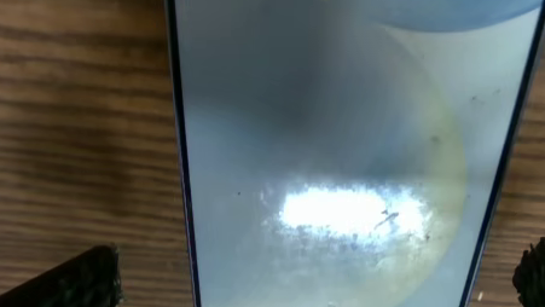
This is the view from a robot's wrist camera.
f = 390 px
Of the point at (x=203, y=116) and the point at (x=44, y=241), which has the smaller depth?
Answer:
the point at (x=203, y=116)
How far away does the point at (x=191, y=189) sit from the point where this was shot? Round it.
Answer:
10 centimeters
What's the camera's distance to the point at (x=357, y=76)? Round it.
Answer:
8 centimeters
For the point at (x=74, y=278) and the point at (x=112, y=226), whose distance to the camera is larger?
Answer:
the point at (x=112, y=226)
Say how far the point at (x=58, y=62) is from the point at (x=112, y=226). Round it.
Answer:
5 centimeters
